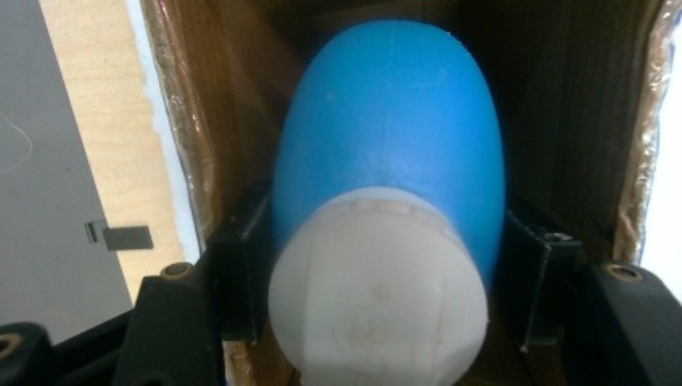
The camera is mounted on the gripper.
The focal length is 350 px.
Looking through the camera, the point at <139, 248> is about 12.4 in away.
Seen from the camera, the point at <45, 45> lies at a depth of 38.3 in.
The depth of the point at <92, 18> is 10.1 in.
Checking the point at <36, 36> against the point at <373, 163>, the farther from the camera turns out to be the point at <36, 36>.
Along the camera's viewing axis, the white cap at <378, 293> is 2.3 in out.
